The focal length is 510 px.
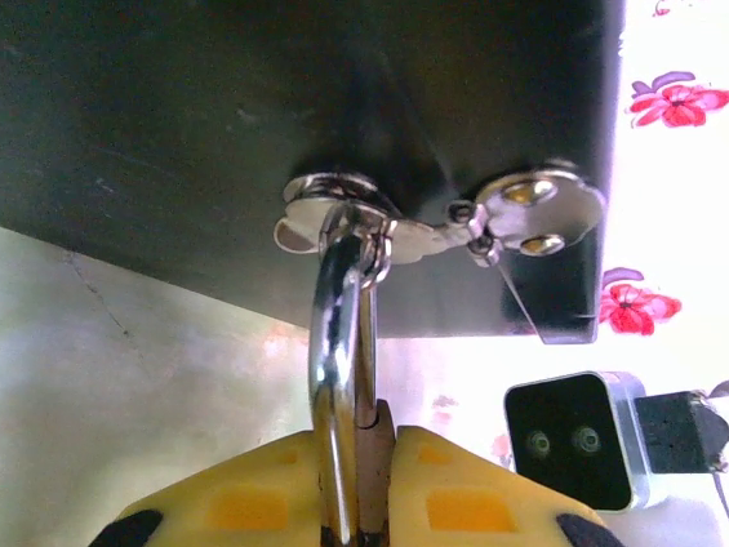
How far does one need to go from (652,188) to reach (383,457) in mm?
691

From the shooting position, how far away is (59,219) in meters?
0.073

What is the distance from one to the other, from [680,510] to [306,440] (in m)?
0.127

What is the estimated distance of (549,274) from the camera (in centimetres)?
9.7

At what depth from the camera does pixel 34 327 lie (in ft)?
0.265

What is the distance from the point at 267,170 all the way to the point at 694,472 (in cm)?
15.3

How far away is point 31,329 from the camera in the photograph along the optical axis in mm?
80

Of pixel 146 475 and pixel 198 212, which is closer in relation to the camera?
pixel 198 212

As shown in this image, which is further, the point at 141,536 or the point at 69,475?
the point at 69,475

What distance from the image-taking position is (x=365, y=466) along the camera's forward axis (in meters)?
0.082

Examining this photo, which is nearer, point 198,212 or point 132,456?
point 198,212

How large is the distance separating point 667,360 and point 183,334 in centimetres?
63.4

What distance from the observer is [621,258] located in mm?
647

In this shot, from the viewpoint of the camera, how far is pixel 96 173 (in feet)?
0.196

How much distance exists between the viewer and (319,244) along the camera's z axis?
0.070 metres

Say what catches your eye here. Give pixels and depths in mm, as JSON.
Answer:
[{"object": "floral wall", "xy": [685, 155], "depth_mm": 650}, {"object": "dark box", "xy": [195, 90], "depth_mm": 46}, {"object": "padlock", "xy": [339, 374], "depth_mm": 61}]

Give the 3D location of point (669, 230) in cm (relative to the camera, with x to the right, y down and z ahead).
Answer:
(37.8, -5.4, 63.5)

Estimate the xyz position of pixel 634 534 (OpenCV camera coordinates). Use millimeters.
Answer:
(81, 79, 154)
